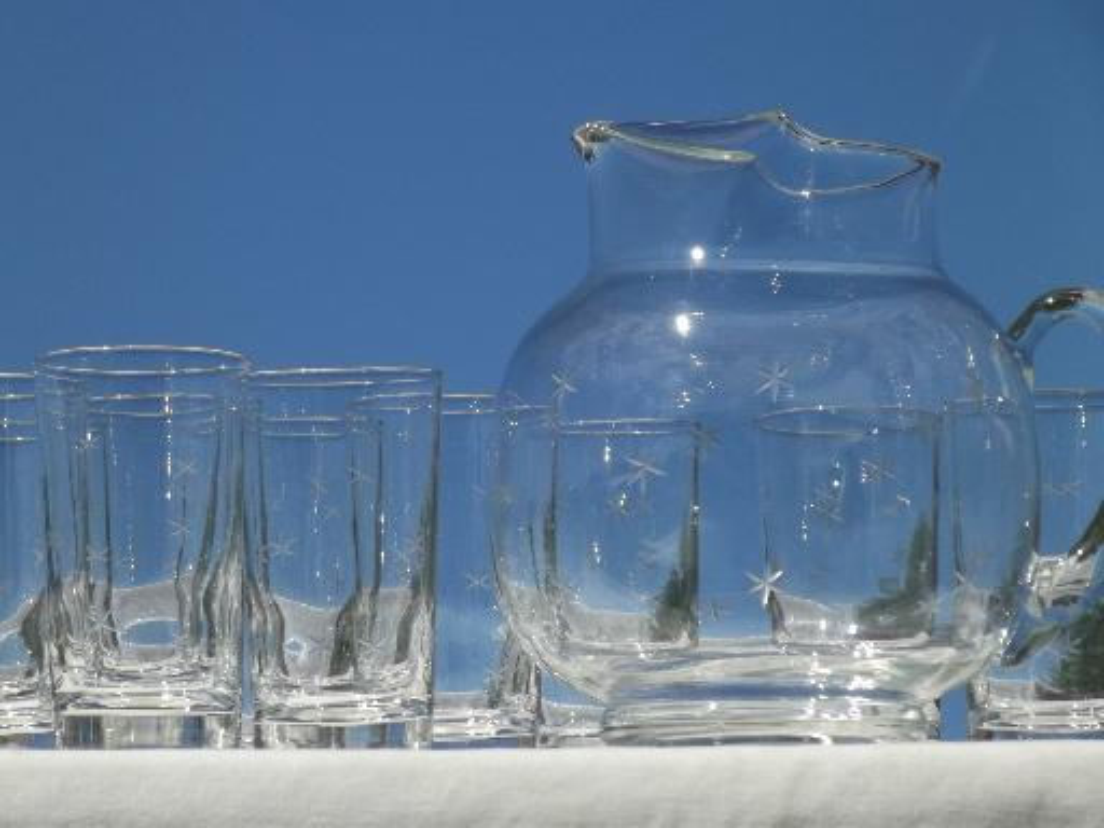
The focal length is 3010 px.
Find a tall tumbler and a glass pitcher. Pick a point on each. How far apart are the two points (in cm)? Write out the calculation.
Tall tumbler: pixel (143, 544), depth ≈ 100.2 cm
Glass pitcher: pixel (764, 445), depth ≈ 101.8 cm
Difference across the image ≈ 21.0 cm
Depth difference = 101.8 - 100.2 = 1.6 cm
Straight-line distance = √(difference across the image² + depth difference²) = √(21.0² + 1.6²) = 21.1 cm
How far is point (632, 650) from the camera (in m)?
1.015
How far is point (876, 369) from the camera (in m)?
1.026
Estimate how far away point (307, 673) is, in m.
1.015
